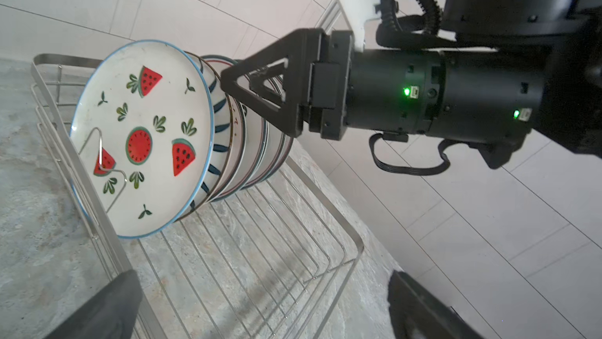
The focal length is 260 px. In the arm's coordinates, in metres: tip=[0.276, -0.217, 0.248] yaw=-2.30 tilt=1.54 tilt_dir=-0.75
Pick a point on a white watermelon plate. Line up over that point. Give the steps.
White watermelon plate: pixel (144, 139)
Where the gripper would land: below the picture
Gap right in the picture ≈ -0.082 m
Gap up in the picture ≈ 0.207 m
Picture right, in the arm's axes = (cos(yaw), sin(yaw)) = (cos(-2.30), sin(-2.30)) = (-0.666, -0.746)
Picture up, in the arm's axes = (-sin(yaw), cos(yaw)) = (0.746, -0.666)
Move = gap right * picture right + gap up * picture up = -0.082 * (-0.666, -0.746) + 0.207 * (0.746, -0.666) = (0.209, -0.077) m
Goal = tip + move = (0.276, -0.217) + (0.209, -0.077) = (0.485, -0.294) m
Length of the move = sqrt(0.209^2 + (-0.077)^2) = 0.223 m
Lined up already (within 0.02 m)? 0.223 >= 0.02, so no
